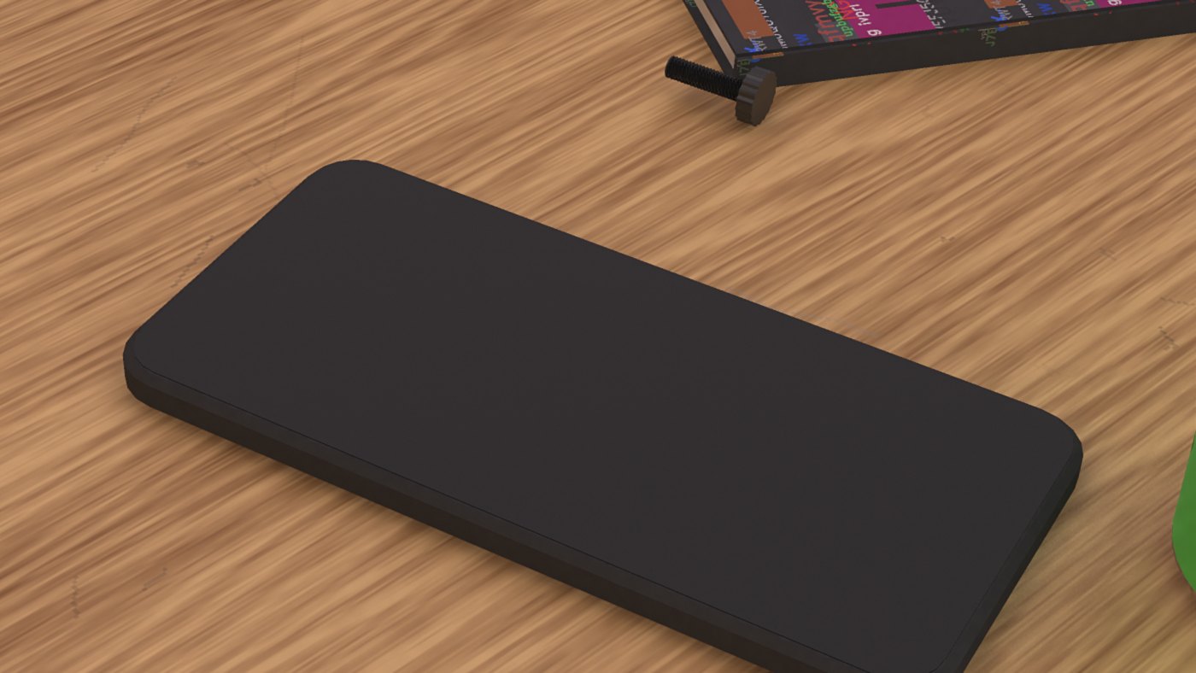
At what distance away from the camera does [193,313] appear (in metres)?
0.467

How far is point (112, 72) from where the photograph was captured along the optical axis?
1.771ft

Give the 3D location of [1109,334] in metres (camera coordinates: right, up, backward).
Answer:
(0.097, 0.000, -0.487)

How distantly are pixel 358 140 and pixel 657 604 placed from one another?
147 millimetres

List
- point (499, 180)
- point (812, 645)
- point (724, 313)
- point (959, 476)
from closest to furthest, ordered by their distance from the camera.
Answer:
1. point (812, 645)
2. point (959, 476)
3. point (724, 313)
4. point (499, 180)

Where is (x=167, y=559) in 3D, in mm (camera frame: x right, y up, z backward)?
(-72, -37, -430)

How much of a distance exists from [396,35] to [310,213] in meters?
0.077

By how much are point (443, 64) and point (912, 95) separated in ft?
0.328

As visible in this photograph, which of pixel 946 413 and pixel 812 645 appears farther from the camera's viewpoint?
pixel 946 413

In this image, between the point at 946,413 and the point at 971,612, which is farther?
the point at 946,413

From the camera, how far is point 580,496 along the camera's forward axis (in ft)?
1.424

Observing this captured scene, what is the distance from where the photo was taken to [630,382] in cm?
45.7

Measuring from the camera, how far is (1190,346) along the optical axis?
1.591ft

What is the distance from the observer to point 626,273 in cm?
48.1

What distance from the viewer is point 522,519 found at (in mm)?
429

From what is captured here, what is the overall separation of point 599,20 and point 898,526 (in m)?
0.173

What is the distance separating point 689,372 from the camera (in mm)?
460

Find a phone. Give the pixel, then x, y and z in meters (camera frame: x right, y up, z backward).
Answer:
(614, 424), at (0.003, -0.015, -0.448)
